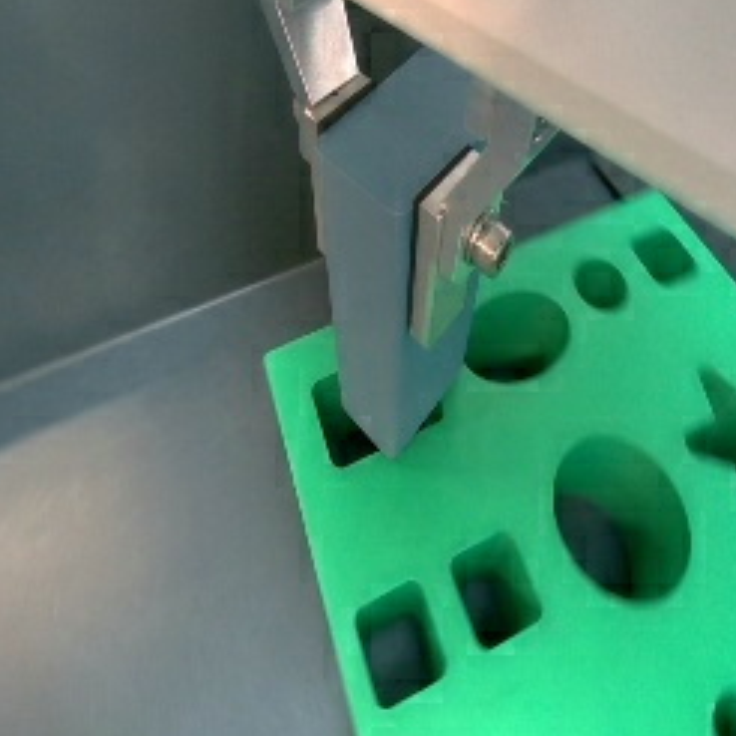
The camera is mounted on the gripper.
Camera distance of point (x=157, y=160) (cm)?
About 24.6 centimetres
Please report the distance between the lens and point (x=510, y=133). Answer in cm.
About 10.1 centimetres
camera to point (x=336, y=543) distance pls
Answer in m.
About 0.182 metres
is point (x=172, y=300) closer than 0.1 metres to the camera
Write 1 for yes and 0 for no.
0
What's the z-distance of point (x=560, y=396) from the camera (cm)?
About 20.7 centimetres
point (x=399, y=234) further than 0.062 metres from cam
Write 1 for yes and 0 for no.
1
